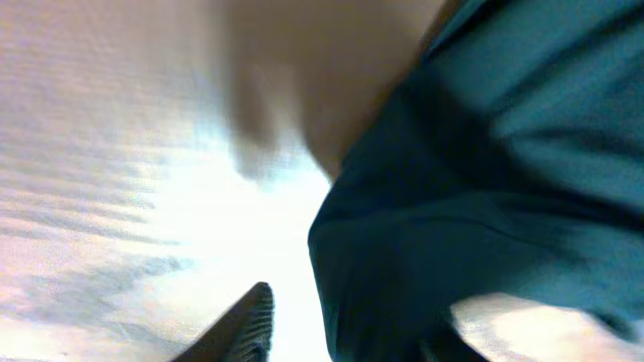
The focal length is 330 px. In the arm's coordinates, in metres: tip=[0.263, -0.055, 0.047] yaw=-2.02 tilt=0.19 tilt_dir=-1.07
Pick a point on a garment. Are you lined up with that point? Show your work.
Garment: pixel (484, 202)
Spot straight below the gripper: (309, 218)
Offset right in the image: about 0.081 m
Offset up in the image: about 0.006 m
Image right, in the arm's axes = (cos(yaw), sin(yaw)) = (cos(-2.02), sin(-2.02)) = (-0.434, -0.901)
Image up, in the arm's axes = (-sin(yaw), cos(yaw)) = (0.901, -0.434)
Move = offset right * image right + offset up * image up = 0.081 * (-0.434, -0.901) + 0.006 * (0.901, -0.434) = (-0.030, -0.076) m
Target = tip + move = (0.263, -0.055) + (-0.030, -0.076) = (0.233, -0.131) m
Distance to move = sqrt((-0.030)^2 + (-0.076)^2) = 0.082 m
Lined up (within 0.02 m)? 0.082 >= 0.02, so no
